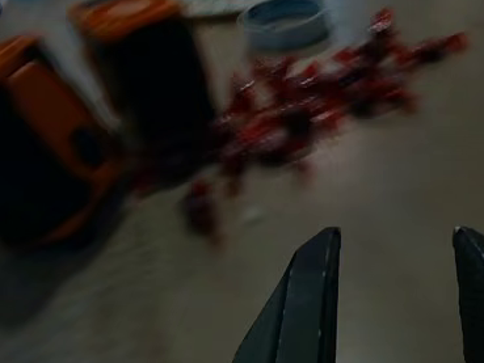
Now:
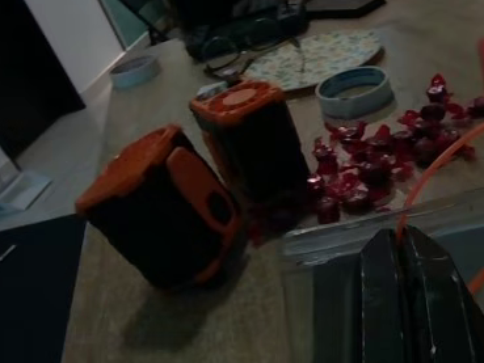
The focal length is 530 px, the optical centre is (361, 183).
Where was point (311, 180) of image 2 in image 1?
[218, 121]
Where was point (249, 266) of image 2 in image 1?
[126, 224]
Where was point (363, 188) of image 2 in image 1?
[281, 134]
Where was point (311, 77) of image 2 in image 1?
[241, 2]
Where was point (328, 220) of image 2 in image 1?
[232, 172]
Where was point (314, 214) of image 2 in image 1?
[215, 163]
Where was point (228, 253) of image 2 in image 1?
[104, 204]
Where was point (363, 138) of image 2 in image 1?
[289, 75]
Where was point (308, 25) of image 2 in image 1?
out of view
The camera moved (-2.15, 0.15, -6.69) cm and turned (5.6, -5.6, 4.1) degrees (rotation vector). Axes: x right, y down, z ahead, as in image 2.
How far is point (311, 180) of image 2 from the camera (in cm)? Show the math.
Same point in image 1: (218, 121)
Lens distortion: small
With the camera's turn undone = (218, 121) rotated by (-5.6, 5.6, -4.1) degrees = (271, 182)
Parallax in x = 271 − 311 = -40 px
Pixels from centre = 271 − 361 = -90 px
Depth = (focal length × move right − pixels from centre × move ahead) ÷ parallax = (530 × (-2.15) − (-90) × (-6.69)) ÷ (-40) = (-1139.5 − 602.1) ÷ (-40) = -1741.6 ÷ (-40) = 43.5 cm
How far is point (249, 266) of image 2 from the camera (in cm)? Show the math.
Same point in image 1: (126, 224)
Lens distortion: small
With the camera's turn undone = (126, 224) rotated by (-5.6, 5.6, -4.1) degrees = (188, 289)
Parallax in x = 188 − 249 = -61 px
Pixels from centre = 188 − 361 = -173 px
Depth = (focal length × move right − pixels from centre × move ahead) ÷ parallax = (530 × (-2.15) − (-173) × (-6.69)) ÷ (-61) = (-1139.5 − 1157.37) ÷ (-61) = -2296.87 ÷ (-61) = 37.7 cm
